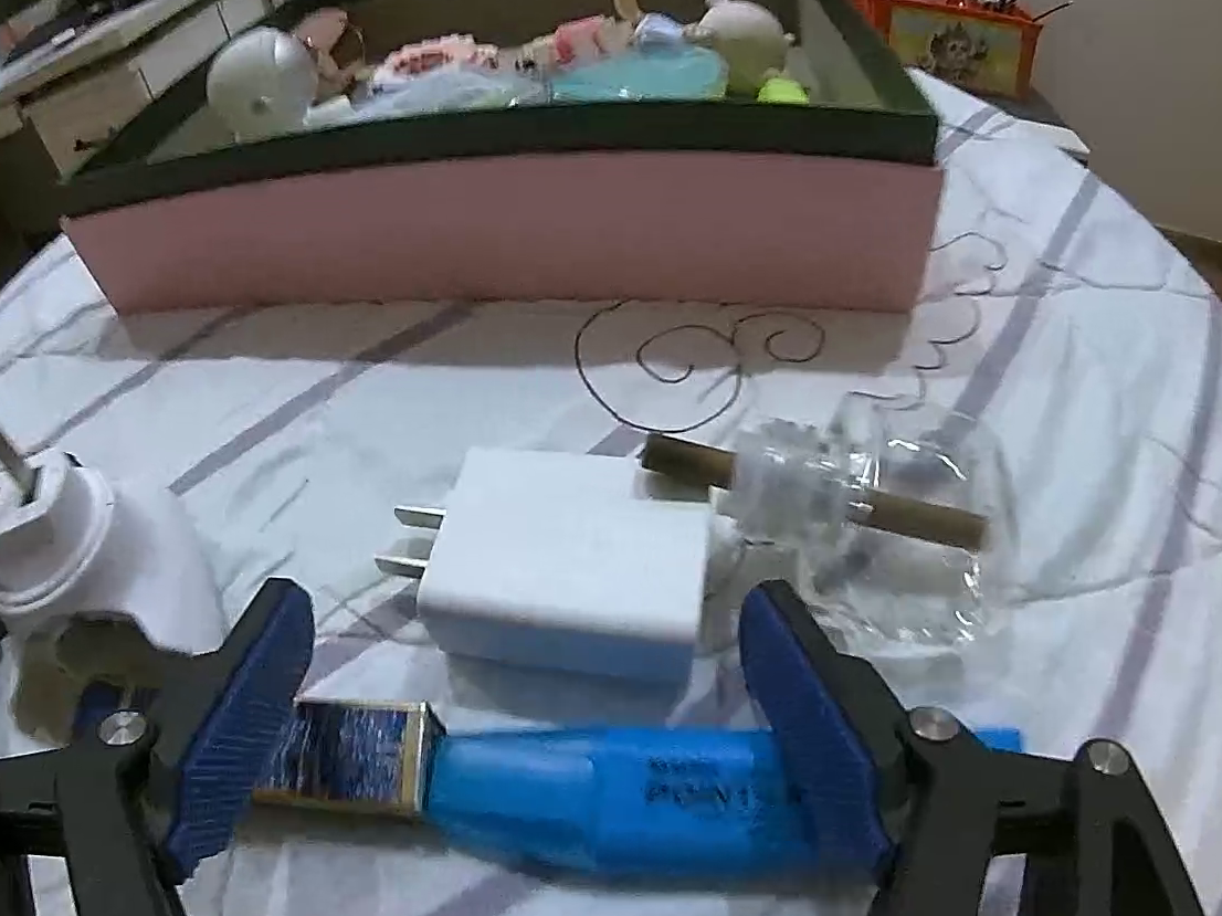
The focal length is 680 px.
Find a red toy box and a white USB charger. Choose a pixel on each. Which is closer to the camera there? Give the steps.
Red toy box: at (968, 33), depth ≈ 80.1 cm
White USB charger: at (570, 564), depth ≈ 11.4 cm
Comparison: 11.4 < 80.1
Closer: white USB charger
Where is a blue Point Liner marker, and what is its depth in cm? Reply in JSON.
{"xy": [614, 796], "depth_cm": 9.2}
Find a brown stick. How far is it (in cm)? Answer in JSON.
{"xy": [927, 523], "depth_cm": 11.2}
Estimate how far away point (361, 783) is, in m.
0.099
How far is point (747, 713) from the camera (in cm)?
10.8
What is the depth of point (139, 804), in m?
0.059
